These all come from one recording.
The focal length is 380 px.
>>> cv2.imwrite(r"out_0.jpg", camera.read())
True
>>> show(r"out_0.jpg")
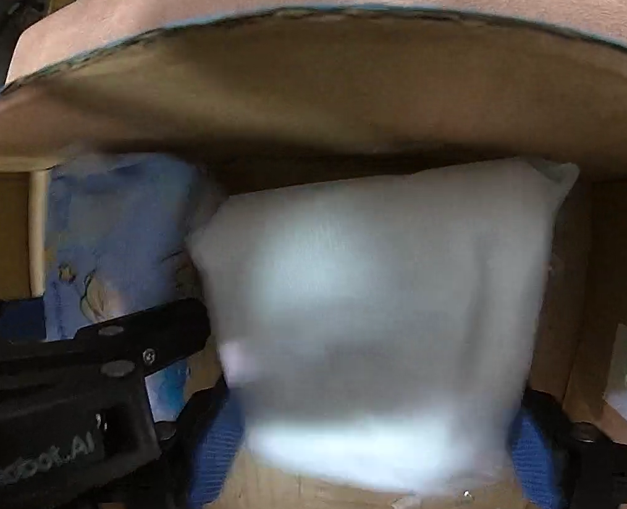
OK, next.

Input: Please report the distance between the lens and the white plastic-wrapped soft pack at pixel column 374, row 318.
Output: 9.2 centimeters.
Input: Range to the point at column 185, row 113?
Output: 8.5 centimeters.
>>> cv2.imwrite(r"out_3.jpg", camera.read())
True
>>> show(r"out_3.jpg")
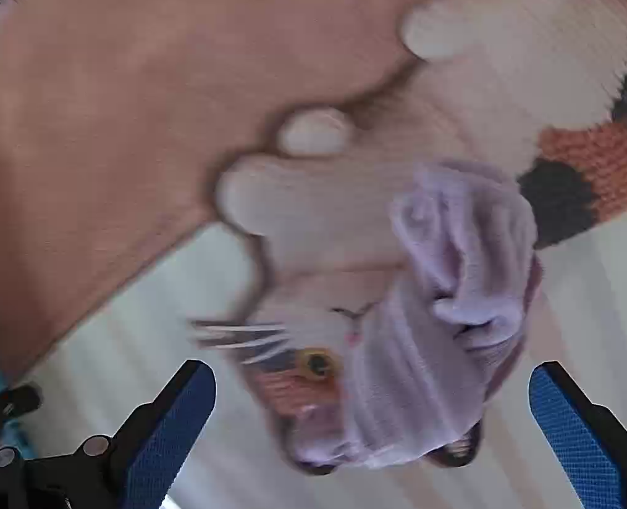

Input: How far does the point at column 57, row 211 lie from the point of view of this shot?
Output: 16.9 centimeters.
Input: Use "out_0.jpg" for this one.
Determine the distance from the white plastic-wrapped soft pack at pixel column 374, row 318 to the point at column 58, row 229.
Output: 13.0 centimeters.
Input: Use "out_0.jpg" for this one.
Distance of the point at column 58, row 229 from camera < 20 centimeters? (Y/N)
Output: Y.
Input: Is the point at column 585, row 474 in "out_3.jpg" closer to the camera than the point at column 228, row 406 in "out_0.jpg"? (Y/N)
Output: Y.
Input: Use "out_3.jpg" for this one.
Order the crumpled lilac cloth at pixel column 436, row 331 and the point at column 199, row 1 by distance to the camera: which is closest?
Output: The crumpled lilac cloth at pixel column 436, row 331.
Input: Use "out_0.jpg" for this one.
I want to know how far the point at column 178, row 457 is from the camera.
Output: 7.5 centimeters.
